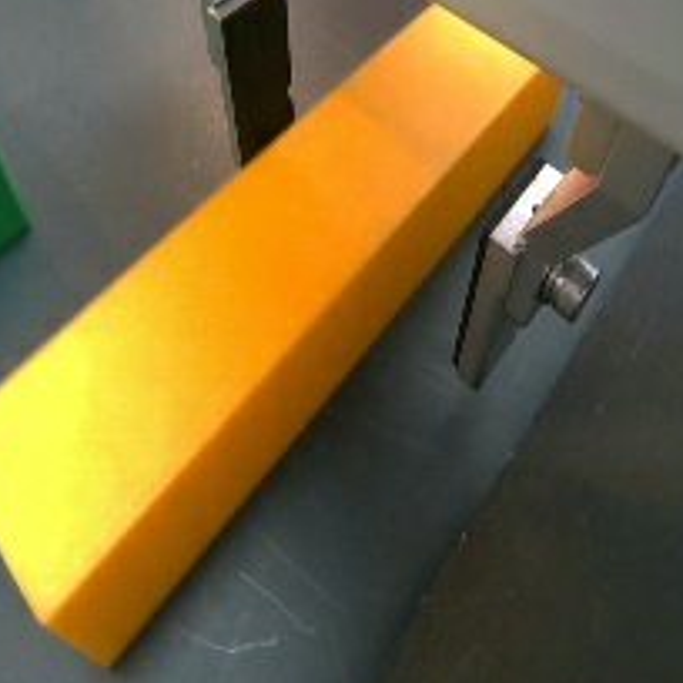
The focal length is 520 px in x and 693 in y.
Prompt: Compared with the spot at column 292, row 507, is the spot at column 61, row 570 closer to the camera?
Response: Yes

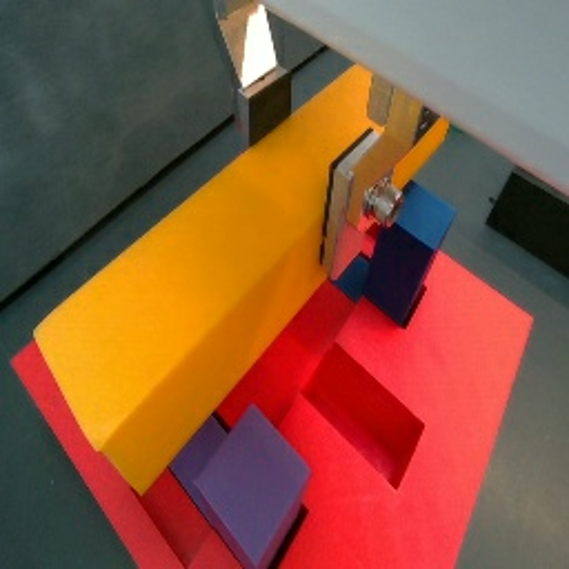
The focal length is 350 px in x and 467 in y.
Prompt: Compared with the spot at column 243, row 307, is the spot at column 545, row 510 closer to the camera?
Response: No

